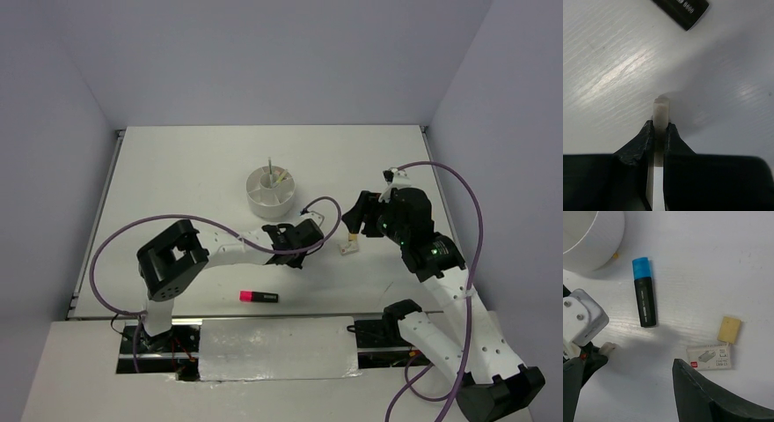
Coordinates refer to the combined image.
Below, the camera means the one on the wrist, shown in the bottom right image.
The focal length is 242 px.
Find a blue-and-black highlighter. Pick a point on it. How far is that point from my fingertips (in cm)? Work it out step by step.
Where the fingertips would meet: at (626, 363), depth ≈ 14.9 cm
Blue-and-black highlighter: at (644, 293), depth ≈ 35.5 cm
Forward = object depth − fingertip depth = 35.5 − 14.9 = 20.6 cm
Right of the fingertips ≈ 1.8 cm
Down from the fingertips ≈ -7.6 cm
Total distance = √(forward² + right² + down²) = √(20.6² + 1.8² + (-7.6)²) = 22.0 cm
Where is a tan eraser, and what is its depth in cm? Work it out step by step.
Position in the image: (728, 328)
Edges: (726, 342), (733, 317)
Apparent size = √((733 − 726)² + (342 − 317)²) = 26 px
Actual size ≈ 3.3 cm
Distance from the camera = focal length × actual size / apparent size = 242 × 3.3 / 26 = 30.7 cm
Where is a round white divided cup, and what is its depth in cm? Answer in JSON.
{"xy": [572, 227], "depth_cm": 33.8}
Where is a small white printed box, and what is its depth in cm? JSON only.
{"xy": [710, 357], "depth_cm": 30.6}
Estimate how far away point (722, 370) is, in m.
0.315
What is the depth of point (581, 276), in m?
0.422
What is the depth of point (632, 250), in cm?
38.6
